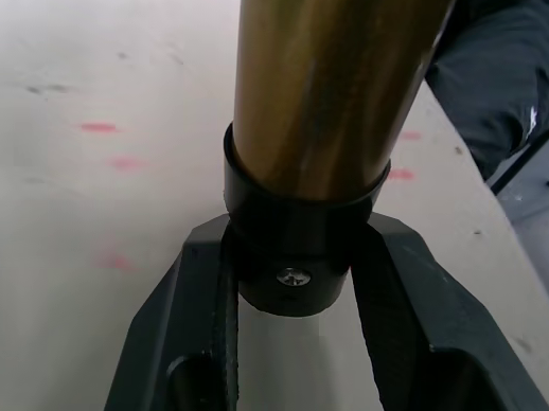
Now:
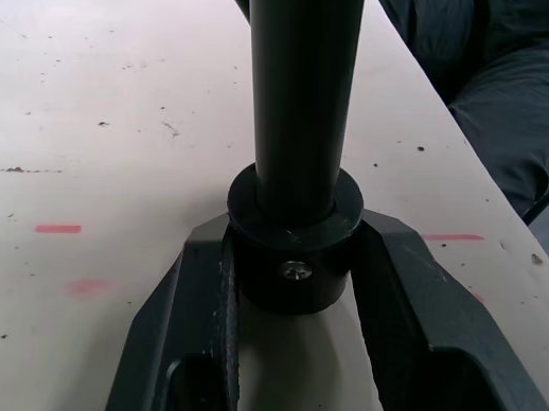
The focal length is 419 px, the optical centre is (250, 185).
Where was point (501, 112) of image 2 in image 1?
[481, 68]
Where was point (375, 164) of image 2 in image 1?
hidden
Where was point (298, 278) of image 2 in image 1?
on the gripper
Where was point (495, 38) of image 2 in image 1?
out of view
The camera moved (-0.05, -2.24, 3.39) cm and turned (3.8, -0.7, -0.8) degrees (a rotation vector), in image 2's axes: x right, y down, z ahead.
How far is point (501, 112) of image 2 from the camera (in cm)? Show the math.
Match in image 1: (481, 68)
Lens distortion: small
Corrected for the turn = (481, 68) rotated by (-3.8, 0.7, 0.8) degrees = (485, 100)
Disparity in x = 485 − 501 = -16 px
Pixels from centre = 485 − 250 = 235 px
Depth = (focal length × move right − pixels from centre × move ahead) ÷ disparity = (419 × (-0.05) − 235 × 3.39) ÷ (-16) = (-20.95 − 796.65) ÷ (-16) = -817.6 ÷ (-16) = 51.1 cm
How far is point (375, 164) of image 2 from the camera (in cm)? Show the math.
Match in image 1: hidden, so can't triangulate
Depth ≈ 13.8 cm
